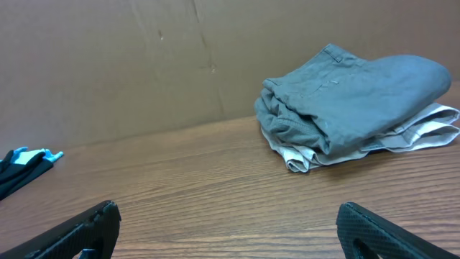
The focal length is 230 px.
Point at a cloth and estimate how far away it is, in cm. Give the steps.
Position in the image: (336, 103)
Edge pixels: (273, 135), (416, 56)
Size in the image = sqrt((416 - 273)**2 + (135 - 56)**2) = 163 px
Actual size ~ 28.2 cm
Distance from the camera = focal length * actual size / size in the image = 230 * 28.2 / 163 = 39.8 cm
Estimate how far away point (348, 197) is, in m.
0.318
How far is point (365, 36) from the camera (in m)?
0.549
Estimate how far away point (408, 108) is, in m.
0.350
